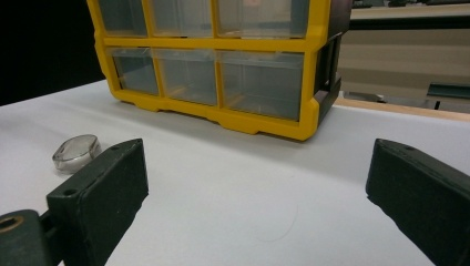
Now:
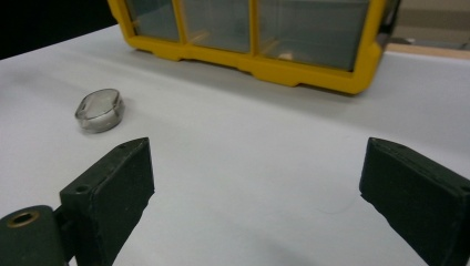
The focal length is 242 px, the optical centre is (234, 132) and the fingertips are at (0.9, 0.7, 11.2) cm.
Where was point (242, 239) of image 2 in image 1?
out of view
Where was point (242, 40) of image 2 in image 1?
[212, 94]
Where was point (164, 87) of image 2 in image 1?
[140, 133]
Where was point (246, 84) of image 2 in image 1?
[214, 132]
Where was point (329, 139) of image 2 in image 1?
[277, 178]
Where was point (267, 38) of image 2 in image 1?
[234, 93]
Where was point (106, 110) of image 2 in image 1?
[82, 153]
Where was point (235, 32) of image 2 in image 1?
[209, 88]
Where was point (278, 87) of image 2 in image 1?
[241, 134]
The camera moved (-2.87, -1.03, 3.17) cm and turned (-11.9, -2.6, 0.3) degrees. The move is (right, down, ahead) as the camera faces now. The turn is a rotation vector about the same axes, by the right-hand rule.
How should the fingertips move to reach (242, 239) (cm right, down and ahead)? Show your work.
Match in image 1: out of view, so can't triangulate
Depth by eye ≈ 14.3 cm
Right of the camera = (x - centre x) * depth / focal length = (242 - 234) * 14.3 / 242 = 0.5 cm
Down from the camera = (y - centre y) * depth / focal length = (239 - 132) * 14.3 / 242 = 6.3 cm
Offset = (right, down, depth) - fingertips = (0.5, 6.3, 14.3) - (0.9, 0.7, 11.2) = (-0.4, 5.6, 3.1) cm
If I closed now, would that point be between the fingertips? no
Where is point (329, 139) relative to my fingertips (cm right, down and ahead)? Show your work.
Match in image 1: (277, 178)
Lens distortion: small
Without the rotation = (277, 178) rotated by (11.9, 2.6, -0.3) degrees = (288, 127)
Parallax in x = 288 - 329 = -41 px
Pixels from centre = 288 - 234 = 54 px
Depth = (focal length * move right - pixels from centre * move ahead) / parallax = (242 * (-2.87) - 54 * 3.17) / (-41) = (-694.54 - 171.18) / (-41) = -865.72 / (-41) = 21.1 cm
Right of the camera = (x - centre x) * depth / focal length = (329 - 234) * 21.1 / 242 = 8.3 cm
Down from the camera = (y - centre y) * depth / focal length = (139 - 132) * 21.1 / 242 = 0.6 cm
Offset = (right, down, depth) - fingertips = (8.3, 0.6, 21.1) - (0.9, 0.7, 11.2) = (7.4, -0.1, 9.9) cm
If I closed now, would that point be between the fingertips? no
